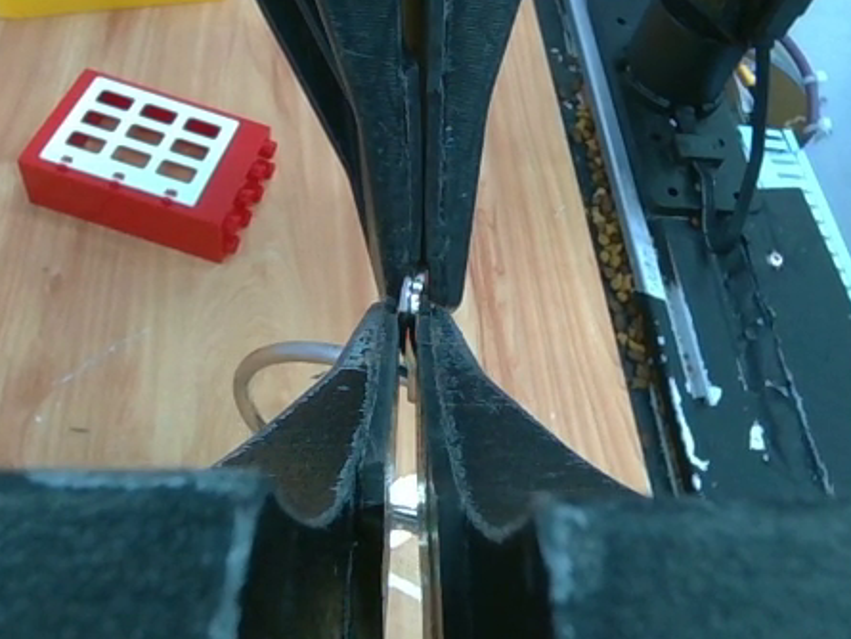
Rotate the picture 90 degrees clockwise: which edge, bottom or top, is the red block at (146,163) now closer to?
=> top
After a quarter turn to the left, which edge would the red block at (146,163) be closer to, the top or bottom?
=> bottom
